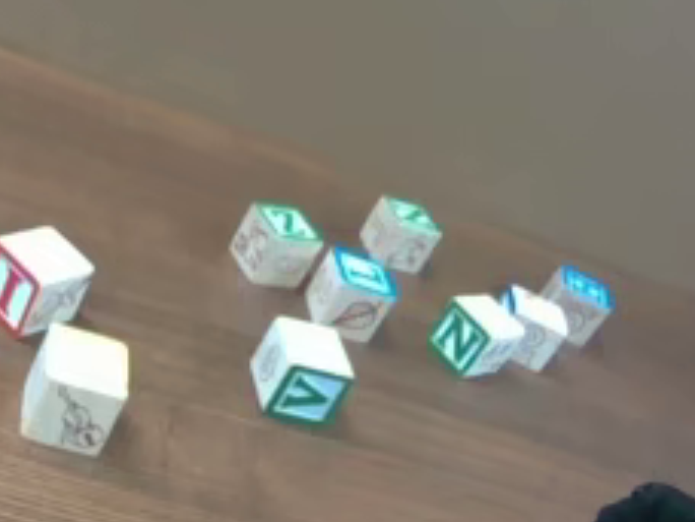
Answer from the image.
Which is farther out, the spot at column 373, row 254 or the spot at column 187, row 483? spot at column 373, row 254
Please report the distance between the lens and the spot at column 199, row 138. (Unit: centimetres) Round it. 61
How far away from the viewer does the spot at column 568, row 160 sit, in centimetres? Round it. 70
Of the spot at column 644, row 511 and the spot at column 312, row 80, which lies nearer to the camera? spot at column 644, row 511
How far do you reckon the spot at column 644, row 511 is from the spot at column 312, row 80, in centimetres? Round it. 55
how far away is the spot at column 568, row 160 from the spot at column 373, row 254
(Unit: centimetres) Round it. 19
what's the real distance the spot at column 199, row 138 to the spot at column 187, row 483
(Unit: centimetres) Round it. 29
